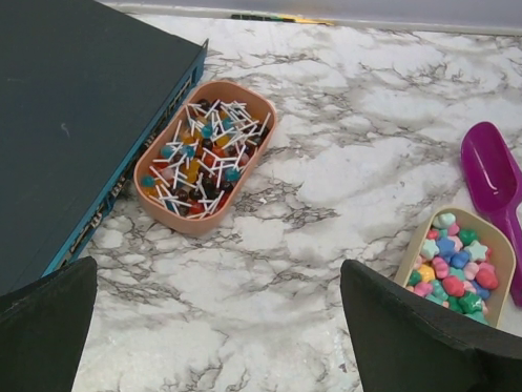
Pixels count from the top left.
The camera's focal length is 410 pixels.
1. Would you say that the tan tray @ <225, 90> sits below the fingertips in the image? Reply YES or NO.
NO
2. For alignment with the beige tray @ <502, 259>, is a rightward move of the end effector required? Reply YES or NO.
YES
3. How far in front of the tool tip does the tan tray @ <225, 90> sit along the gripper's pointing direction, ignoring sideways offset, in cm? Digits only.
35.3
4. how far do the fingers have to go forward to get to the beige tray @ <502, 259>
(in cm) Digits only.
17.4
